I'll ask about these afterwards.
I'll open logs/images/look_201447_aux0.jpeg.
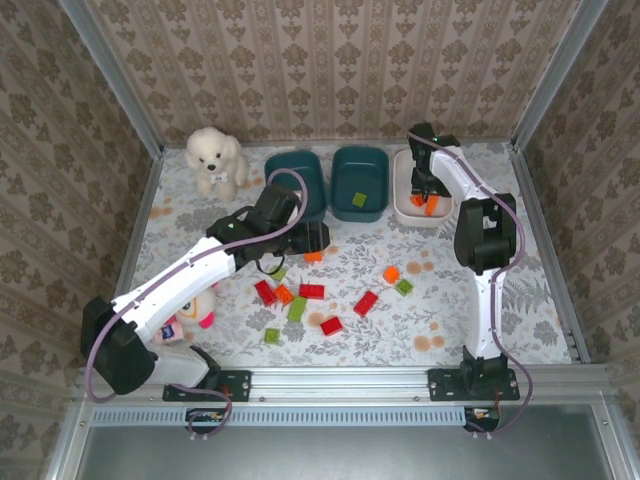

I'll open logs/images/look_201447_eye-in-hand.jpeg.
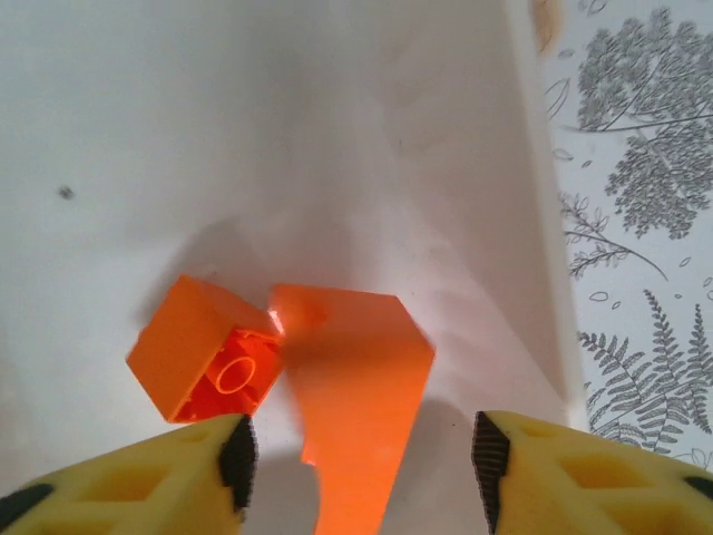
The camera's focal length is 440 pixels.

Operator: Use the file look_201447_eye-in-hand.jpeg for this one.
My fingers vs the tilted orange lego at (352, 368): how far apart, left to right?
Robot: 0.003 meters left
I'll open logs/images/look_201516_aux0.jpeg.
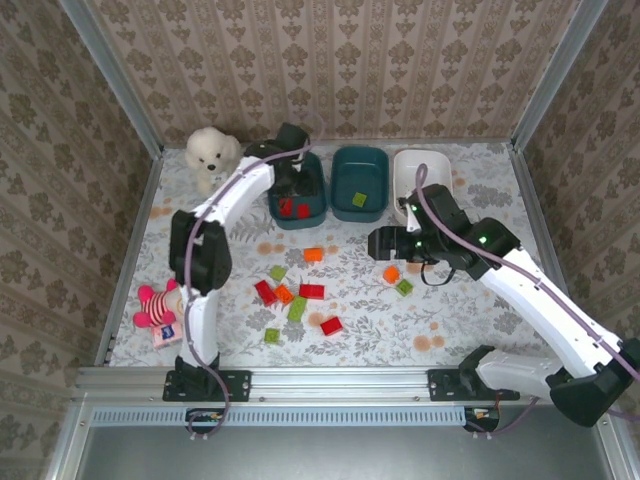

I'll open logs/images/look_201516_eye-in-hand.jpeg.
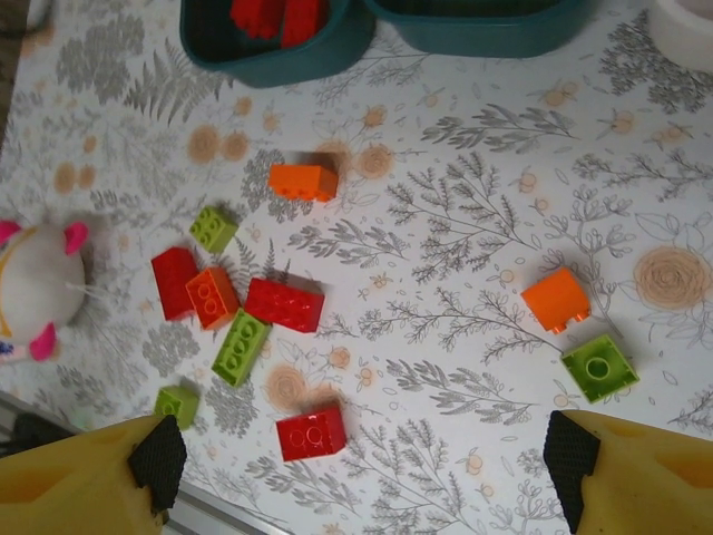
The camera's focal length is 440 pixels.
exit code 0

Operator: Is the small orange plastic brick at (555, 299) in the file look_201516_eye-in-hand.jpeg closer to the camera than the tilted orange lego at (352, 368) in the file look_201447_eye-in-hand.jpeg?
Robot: no
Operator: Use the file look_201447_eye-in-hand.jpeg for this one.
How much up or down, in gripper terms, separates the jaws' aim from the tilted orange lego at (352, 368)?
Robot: 0.006 meters up
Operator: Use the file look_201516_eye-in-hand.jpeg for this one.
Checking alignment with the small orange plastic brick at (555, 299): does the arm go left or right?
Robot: right
